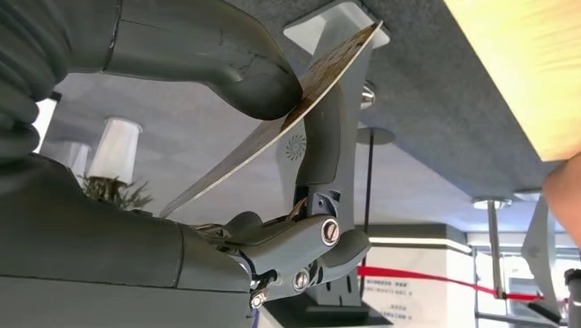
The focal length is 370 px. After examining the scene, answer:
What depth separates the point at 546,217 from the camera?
10.255 feet

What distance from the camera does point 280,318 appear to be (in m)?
0.893

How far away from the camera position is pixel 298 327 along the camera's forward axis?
2.916 ft

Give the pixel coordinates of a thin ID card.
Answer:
[267,141]

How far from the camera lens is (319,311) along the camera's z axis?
98.2 centimetres
